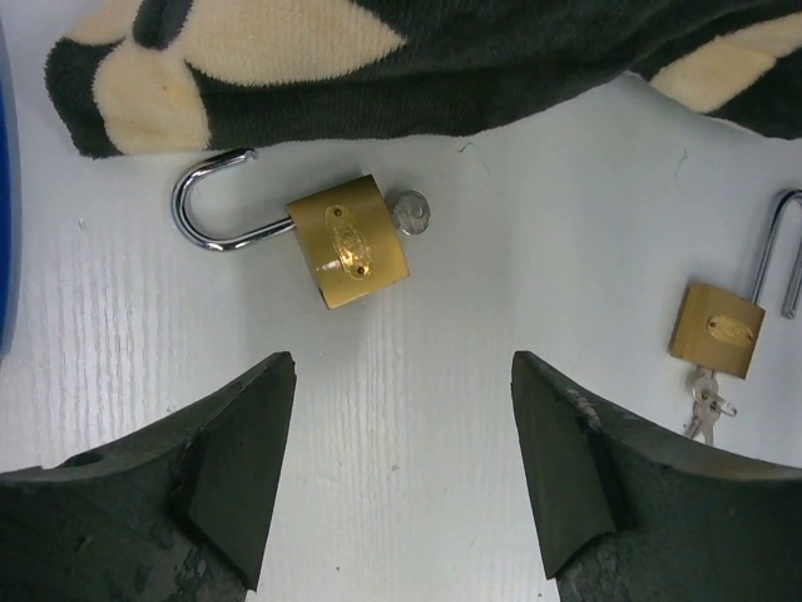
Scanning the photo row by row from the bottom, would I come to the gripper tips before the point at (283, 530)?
No
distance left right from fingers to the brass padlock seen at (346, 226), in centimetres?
Left: 2.3 centimetres
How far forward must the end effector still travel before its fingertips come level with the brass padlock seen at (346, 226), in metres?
0.074 metres
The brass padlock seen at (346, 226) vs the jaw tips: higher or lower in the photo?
Higher
